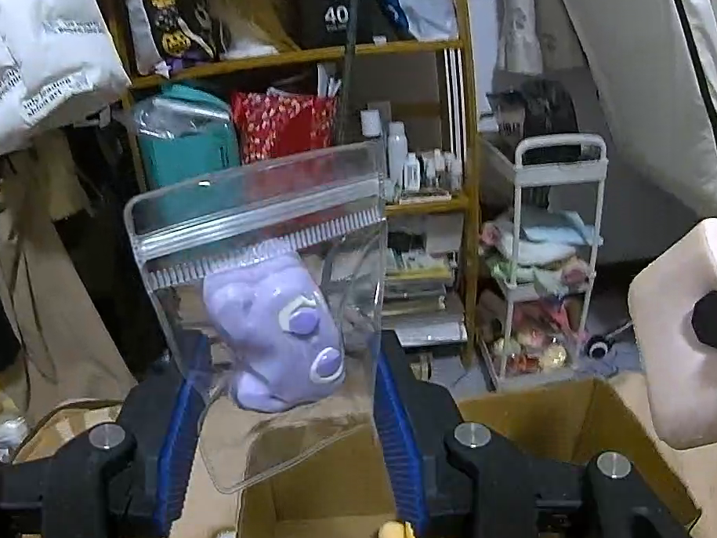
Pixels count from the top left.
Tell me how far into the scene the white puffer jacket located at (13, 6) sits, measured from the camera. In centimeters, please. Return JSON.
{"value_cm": 58.3}
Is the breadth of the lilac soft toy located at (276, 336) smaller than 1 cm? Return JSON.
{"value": false}
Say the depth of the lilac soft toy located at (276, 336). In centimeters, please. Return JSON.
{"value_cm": 9.9}
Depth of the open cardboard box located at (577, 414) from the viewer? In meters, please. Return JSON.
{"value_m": 0.282}
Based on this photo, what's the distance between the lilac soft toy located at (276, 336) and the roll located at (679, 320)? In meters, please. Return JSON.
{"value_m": 0.157}
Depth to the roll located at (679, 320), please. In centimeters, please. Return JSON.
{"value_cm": 13.6}
